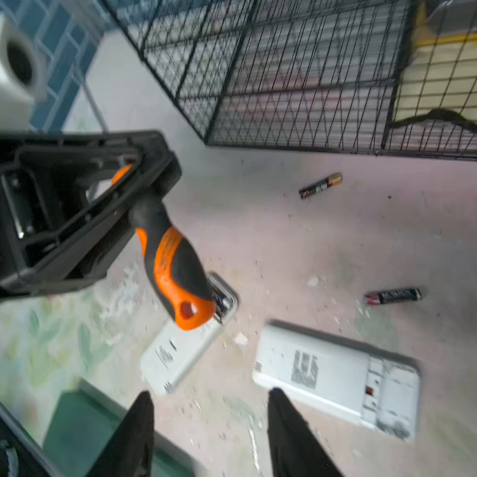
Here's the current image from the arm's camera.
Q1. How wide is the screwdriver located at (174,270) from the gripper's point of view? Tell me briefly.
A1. 2.3 cm

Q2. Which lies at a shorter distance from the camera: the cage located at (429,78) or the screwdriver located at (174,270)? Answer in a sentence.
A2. That's the screwdriver.

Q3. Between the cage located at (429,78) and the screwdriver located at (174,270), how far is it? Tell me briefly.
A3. Around 26.5 cm, point to point.

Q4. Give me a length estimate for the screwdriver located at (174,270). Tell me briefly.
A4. Estimated 6.0 cm.

